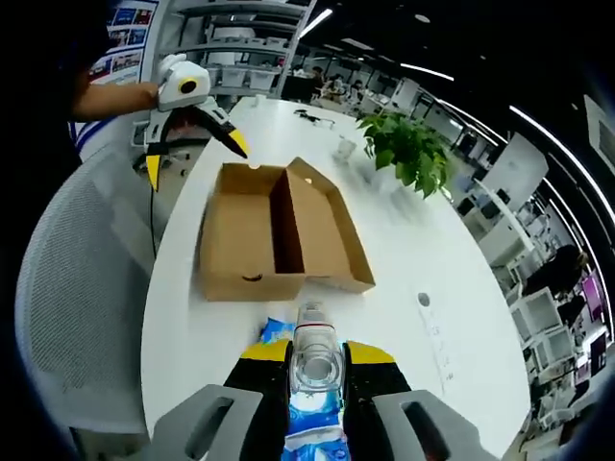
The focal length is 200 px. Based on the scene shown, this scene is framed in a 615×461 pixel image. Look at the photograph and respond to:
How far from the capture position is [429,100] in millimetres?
4321

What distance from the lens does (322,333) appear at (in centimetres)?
11.4

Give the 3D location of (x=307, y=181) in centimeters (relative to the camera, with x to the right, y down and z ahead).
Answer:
(-2.4, -16.3, 49.5)

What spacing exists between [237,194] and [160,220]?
20.3 centimetres

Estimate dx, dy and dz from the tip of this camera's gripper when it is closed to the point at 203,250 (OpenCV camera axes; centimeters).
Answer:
(-17.6, -5.0, 13.6)

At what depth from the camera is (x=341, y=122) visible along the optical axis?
1258mm

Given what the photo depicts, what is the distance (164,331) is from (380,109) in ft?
21.190

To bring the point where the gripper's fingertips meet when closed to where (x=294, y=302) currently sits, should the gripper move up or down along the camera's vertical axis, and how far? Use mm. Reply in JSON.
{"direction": "down", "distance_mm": 43}

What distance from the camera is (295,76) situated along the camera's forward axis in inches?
76.90

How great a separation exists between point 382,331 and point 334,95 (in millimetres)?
6273

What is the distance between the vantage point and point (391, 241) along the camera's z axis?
0.544 m

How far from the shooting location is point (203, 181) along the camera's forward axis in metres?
0.470

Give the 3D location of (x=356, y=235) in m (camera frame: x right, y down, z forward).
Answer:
(0.087, -0.024, 0.443)

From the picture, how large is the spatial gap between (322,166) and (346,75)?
617.5 cm

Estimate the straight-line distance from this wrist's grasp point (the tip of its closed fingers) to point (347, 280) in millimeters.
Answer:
191

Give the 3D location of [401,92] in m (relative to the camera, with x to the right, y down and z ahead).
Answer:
(2.586, -4.712, 4.496)

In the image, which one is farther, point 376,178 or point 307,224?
point 376,178

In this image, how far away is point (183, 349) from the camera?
23.4 centimetres

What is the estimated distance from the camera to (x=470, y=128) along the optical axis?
384.0 centimetres

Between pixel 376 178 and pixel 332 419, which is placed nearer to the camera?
pixel 332 419

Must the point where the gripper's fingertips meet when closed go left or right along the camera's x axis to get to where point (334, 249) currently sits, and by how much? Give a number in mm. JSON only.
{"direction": "right", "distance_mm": 26}

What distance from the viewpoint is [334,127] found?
1.108 meters

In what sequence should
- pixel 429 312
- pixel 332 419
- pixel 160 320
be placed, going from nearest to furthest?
1. pixel 332 419
2. pixel 160 320
3. pixel 429 312

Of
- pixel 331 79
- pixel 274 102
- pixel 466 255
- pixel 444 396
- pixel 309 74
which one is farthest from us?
pixel 331 79

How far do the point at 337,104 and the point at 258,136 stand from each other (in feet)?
17.866

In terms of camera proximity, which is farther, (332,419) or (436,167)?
(436,167)

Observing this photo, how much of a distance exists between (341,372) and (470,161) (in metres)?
6.428
